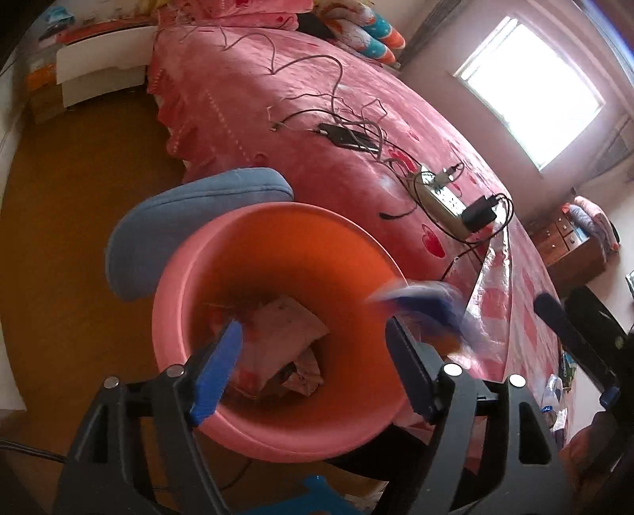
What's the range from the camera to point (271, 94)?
39.7 centimeters

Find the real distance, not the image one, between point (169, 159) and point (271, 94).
60.5 centimeters

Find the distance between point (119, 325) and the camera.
48.7 centimeters

